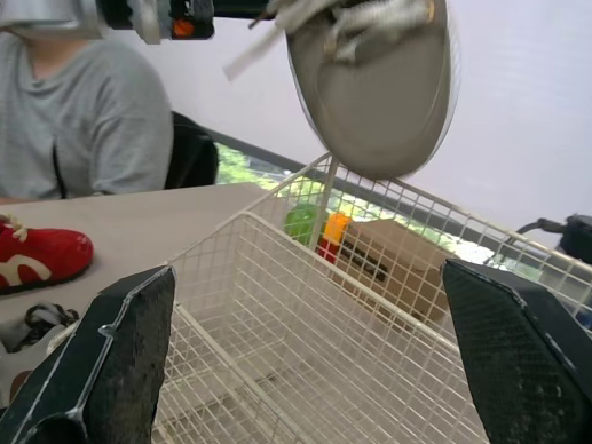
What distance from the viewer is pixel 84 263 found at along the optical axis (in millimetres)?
492

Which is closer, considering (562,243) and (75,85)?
(562,243)

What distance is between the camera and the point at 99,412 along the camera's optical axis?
6.0 centimetres

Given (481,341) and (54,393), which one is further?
(481,341)

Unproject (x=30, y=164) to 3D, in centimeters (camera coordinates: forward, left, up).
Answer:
(85.4, 52.8, 11.5)

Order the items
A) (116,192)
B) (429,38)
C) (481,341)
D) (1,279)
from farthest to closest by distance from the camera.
(116,192), (1,279), (429,38), (481,341)

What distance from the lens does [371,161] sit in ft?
0.867

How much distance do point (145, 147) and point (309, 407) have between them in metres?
0.625

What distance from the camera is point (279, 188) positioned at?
1.050 ft

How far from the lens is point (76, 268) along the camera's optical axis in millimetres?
484

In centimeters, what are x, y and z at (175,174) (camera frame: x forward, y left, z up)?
(92.4, 25.3, 9.9)

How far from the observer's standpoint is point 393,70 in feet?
0.794

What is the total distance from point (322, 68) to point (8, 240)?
37.9 cm

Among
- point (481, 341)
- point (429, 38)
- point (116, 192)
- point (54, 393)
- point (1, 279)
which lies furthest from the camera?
point (116, 192)

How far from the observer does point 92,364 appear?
0.062 metres

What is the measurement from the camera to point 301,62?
0.850ft

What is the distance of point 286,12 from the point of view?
24.5cm

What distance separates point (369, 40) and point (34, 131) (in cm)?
82.5

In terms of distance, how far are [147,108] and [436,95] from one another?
72.9cm

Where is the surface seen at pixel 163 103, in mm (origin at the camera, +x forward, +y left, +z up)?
(878, 265, 235)

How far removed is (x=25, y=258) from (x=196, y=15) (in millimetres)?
328

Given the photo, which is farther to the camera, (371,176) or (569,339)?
(371,176)

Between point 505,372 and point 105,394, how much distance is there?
0.064 m
